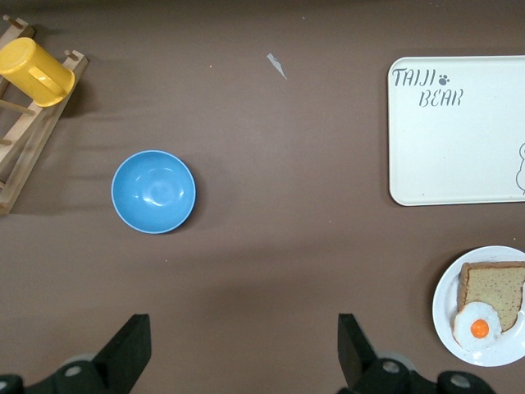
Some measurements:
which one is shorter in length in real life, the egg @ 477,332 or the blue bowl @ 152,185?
egg
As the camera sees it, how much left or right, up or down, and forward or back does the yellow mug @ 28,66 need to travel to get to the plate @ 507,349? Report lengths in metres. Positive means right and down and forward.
(+0.767, +0.455, +0.135)
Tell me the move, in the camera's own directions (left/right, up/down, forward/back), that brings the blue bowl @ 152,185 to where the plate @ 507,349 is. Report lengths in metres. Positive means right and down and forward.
(+0.633, +0.296, +0.027)
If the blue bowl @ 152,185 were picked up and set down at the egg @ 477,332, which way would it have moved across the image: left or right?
right
